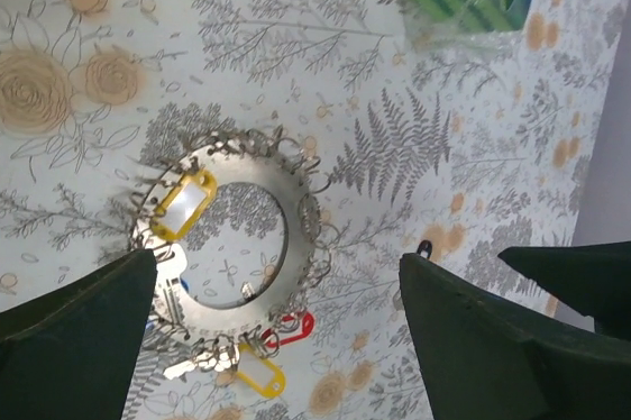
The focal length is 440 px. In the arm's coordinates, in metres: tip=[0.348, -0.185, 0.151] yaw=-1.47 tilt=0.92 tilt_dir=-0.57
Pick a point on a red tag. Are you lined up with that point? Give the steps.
Red tag: at (304, 329)
Where the gripper would land, going straight down: (133, 203)
Gap right in the picture ≈ 0.131 m
Gap up in the picture ≈ -0.119 m
Picture right, in the arm's axes = (cos(yaw), sin(yaw)) = (cos(-1.47), sin(-1.47)) = (0.101, -0.995)
Picture up, in the arm's axes = (-sin(yaw), cos(yaw)) = (0.995, 0.101)
Move = gap right * picture right + gap up * picture up = 0.131 * (0.101, -0.995) + (-0.119) * (0.995, 0.101) = (-0.105, -0.142) m
Target = tip + move = (0.348, -0.185) + (-0.105, -0.142) = (0.243, -0.327) m
Distance to move = sqrt((-0.105)^2 + (-0.142)^2) = 0.177 m
Lined up (within 0.02 m)? 0.177 >= 0.02, so no
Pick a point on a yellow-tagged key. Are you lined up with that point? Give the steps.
Yellow-tagged key: at (177, 213)
Where the gripper would land, going straight down: (133, 203)
Gap right in the picture ≈ 0.023 m
Gap up in the picture ≈ -0.008 m
Picture right, in the arm's axes = (cos(yaw), sin(yaw)) = (cos(-1.47), sin(-1.47)) = (0.101, -0.995)
Picture up, in the arm's axes = (-sin(yaw), cos(yaw)) = (0.995, 0.101)
Move = gap right * picture right + gap up * picture up = 0.023 * (0.101, -0.995) + (-0.008) * (0.995, 0.101) = (-0.006, -0.024) m
Target = tip + move = (0.348, -0.185) + (-0.006, -0.024) = (0.342, -0.209) m
Distance to move = sqrt((-0.006)^2 + (-0.024)^2) = 0.025 m
Lined up (within 0.02 m)? 0.025 >= 0.02, so no
